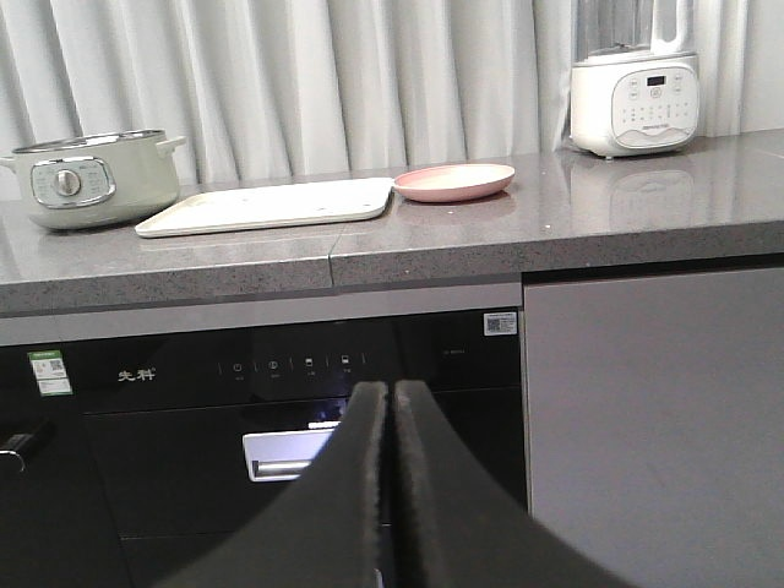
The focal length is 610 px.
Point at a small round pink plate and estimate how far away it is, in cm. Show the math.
Pixel: (453, 177)
Opposite edges: (393, 183), (510, 183)
Apparent span = 510 − 393 = 117 px
Physical span ≈ 20.0 cm
Depth = focal length × physical span ÷ apparent span = 610 × 20.0 ÷ 117 = 104.3 cm
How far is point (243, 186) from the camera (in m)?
1.288
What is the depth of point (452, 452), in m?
0.087
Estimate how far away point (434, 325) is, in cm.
77.7
